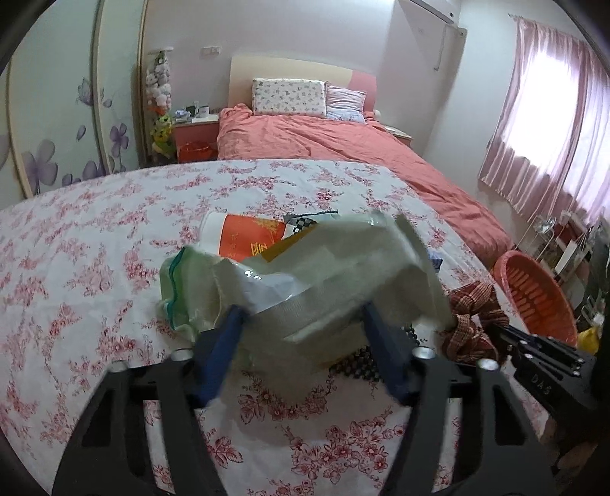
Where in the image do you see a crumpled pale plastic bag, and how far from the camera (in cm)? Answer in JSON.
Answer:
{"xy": [324, 267], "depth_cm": 12.1}

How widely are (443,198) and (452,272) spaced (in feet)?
3.290

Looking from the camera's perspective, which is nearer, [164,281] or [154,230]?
[164,281]

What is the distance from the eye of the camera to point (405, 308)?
5.00 inches

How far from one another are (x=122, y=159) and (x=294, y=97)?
1.548 metres

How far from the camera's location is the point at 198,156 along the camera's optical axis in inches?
64.73

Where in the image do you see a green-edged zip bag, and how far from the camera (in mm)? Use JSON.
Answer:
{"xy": [183, 290], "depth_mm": 146}

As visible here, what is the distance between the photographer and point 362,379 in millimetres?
144

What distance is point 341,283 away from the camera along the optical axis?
115mm

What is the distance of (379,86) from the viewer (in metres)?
2.062

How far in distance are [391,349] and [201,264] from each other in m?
0.122

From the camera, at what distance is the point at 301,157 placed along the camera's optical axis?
108.5cm

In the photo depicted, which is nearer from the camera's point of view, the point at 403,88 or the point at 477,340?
the point at 477,340

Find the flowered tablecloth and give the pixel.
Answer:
[95,267]

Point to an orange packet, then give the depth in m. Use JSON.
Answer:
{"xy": [248, 237], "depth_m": 0.182}

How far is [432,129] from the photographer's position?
2578mm

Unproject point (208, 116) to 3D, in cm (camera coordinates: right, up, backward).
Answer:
(-85.0, 118.4, -172.8)

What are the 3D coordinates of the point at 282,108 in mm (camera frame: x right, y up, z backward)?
(-181, 1207, -1751)

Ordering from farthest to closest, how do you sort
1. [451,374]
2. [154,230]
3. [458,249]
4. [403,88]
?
[403,88], [458,249], [154,230], [451,374]

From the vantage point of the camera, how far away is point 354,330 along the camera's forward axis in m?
0.119

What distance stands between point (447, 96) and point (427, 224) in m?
3.202
